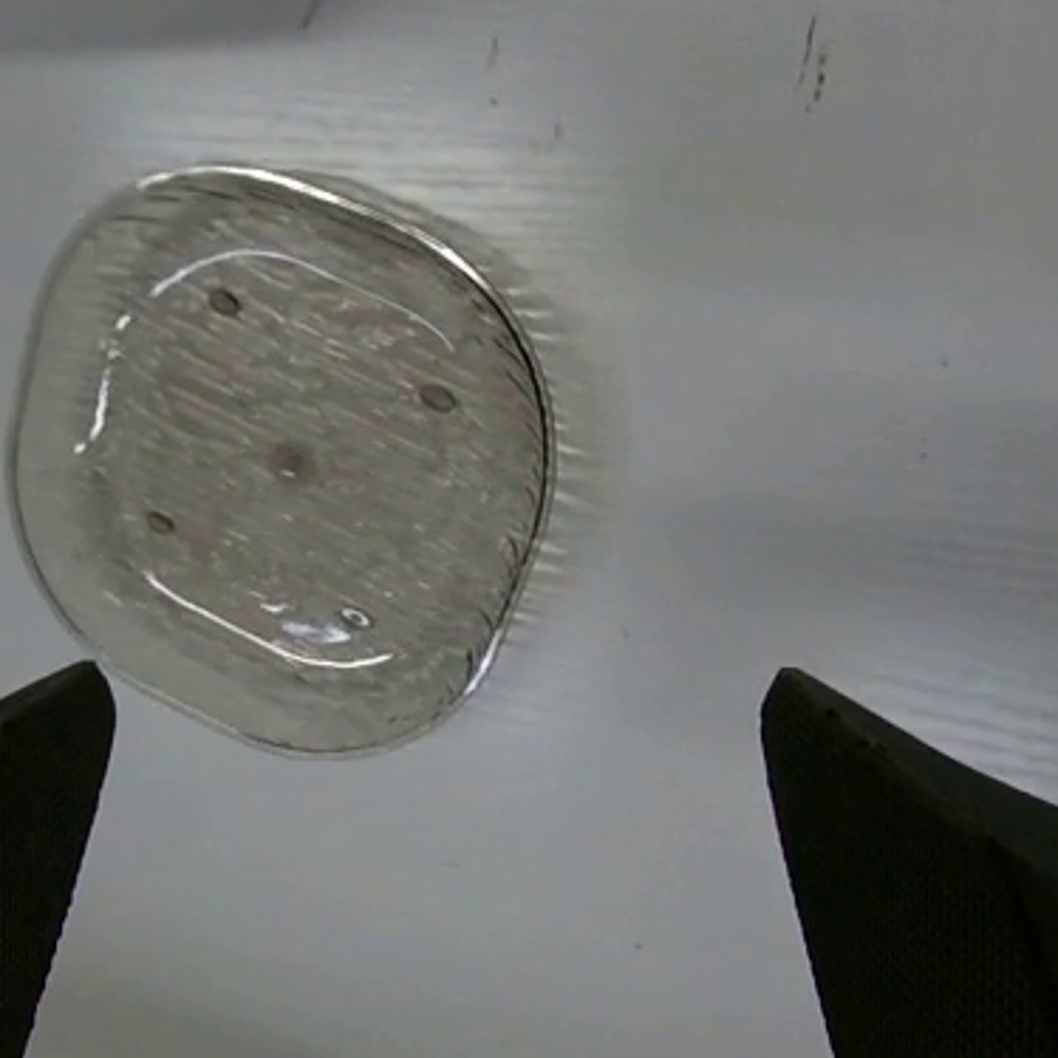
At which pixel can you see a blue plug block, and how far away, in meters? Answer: This photo doesn't show any blue plug block.
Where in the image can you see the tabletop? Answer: (963, 301)
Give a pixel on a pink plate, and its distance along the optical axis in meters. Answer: This photo doesn't show any pink plate.
